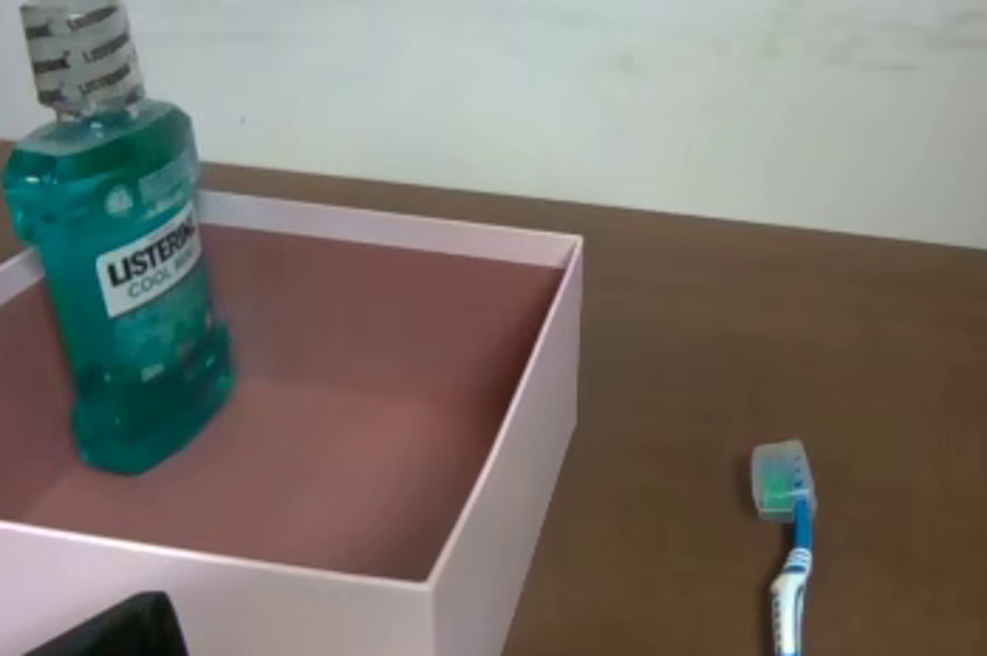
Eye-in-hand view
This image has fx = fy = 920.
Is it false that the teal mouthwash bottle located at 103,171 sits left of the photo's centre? no
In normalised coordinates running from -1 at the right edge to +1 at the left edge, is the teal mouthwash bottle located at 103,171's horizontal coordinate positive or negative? positive
